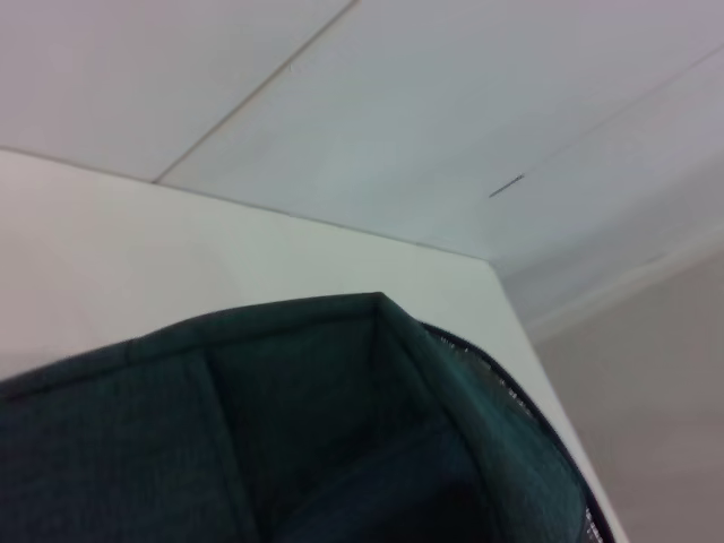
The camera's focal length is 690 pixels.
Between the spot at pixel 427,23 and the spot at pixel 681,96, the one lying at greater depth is the spot at pixel 681,96.
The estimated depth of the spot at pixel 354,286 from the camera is 655 millimetres.
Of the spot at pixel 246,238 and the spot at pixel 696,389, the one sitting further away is the spot at pixel 696,389.
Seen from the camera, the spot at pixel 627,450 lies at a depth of 1452 millimetres.
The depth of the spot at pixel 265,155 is 516 millimetres.
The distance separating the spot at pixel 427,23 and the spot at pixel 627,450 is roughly 1258 millimetres.
